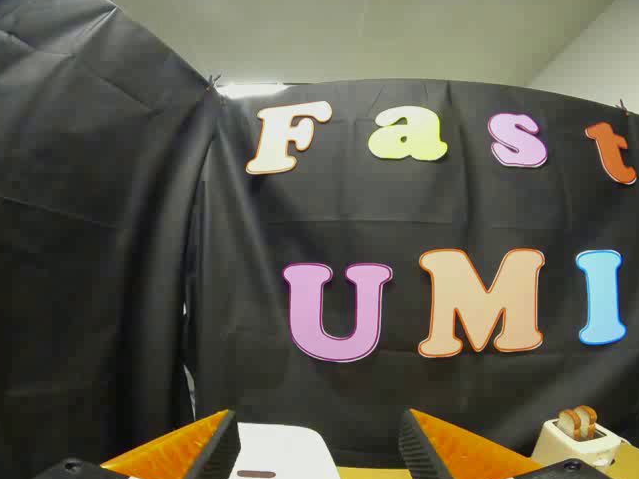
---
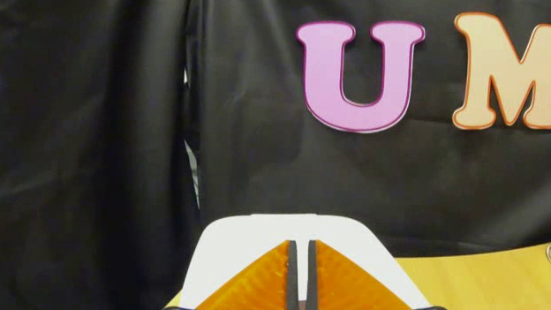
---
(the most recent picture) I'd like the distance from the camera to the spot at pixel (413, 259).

506 millimetres

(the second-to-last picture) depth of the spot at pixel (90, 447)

387 millimetres

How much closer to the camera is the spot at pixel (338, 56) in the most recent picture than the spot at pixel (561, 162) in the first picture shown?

121 millimetres

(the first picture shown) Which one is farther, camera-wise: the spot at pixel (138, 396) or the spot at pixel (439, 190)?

The spot at pixel (439, 190)

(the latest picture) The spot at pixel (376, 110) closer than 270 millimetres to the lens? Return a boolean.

False

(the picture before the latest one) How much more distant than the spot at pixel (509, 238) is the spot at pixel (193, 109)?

278 millimetres

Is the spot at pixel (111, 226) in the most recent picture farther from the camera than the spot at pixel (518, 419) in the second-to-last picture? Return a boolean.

False

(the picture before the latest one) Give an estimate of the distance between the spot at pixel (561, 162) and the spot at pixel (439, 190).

410 millimetres

